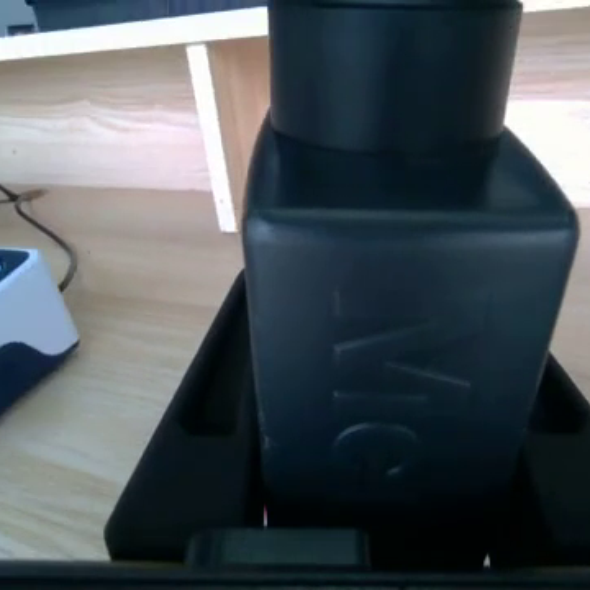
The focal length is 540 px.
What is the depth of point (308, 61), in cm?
6.3
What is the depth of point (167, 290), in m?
0.391
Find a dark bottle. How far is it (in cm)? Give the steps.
Location: (412, 226)
Endpoints: (246, 262), (571, 262)
Span in pixels = 571 - 246 = 325 px
Physical span ≈ 3.4 cm
Depth = focal length × physical span / span in pixels = 540 × 3.4 / 325 = 5.6 cm
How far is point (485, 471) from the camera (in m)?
0.072
